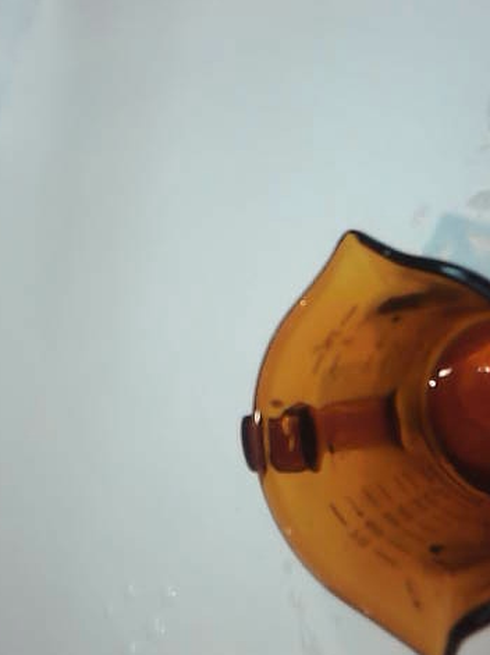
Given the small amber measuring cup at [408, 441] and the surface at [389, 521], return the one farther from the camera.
small amber measuring cup at [408, 441]
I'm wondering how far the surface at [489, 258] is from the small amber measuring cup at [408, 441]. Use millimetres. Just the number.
48
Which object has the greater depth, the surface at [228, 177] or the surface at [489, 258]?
surface at [228, 177]
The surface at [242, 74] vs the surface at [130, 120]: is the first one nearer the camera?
Yes
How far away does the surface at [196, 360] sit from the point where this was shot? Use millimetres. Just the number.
220
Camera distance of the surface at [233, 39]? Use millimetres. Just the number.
211
